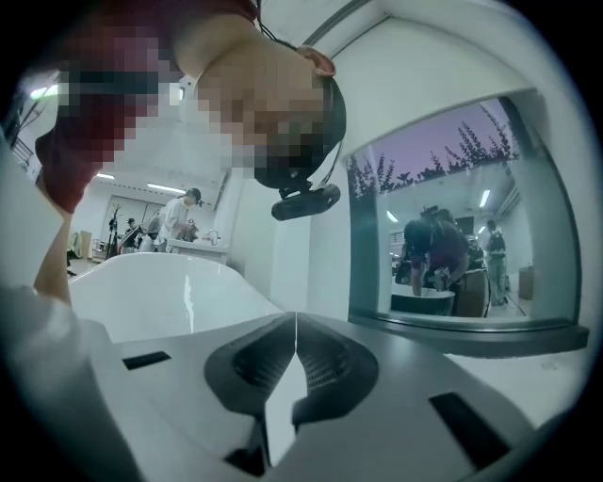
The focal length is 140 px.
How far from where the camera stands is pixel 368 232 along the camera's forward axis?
0.67 metres

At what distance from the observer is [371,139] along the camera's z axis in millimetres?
409

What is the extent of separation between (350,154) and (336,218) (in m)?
0.28

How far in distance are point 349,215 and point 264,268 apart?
0.68 meters

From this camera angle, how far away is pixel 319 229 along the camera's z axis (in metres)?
0.40

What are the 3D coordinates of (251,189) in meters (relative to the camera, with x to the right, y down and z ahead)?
(-0.573, -0.627, 1.573)

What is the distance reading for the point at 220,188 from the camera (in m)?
3.69

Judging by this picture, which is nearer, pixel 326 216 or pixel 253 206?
pixel 326 216

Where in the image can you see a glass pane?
(453,235)

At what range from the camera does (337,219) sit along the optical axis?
1.528ft

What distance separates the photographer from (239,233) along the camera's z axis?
5.318 feet

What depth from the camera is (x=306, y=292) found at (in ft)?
1.17

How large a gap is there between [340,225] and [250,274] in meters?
0.93

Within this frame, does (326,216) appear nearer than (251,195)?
Yes

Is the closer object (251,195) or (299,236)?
(299,236)

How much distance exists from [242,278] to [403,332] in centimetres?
75.6

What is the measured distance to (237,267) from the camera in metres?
1.46

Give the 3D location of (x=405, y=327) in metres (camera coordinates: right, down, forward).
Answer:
(0.374, 0.299, 0.390)
